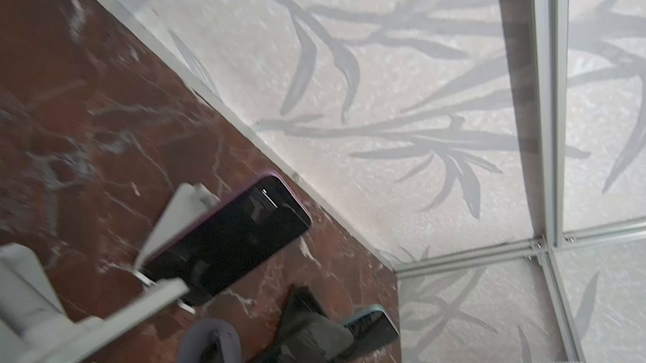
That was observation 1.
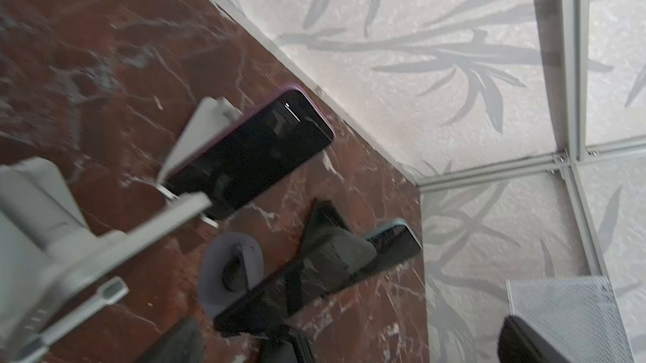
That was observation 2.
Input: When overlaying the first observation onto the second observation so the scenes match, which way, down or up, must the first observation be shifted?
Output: Up
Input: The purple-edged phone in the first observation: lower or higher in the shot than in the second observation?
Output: Lower
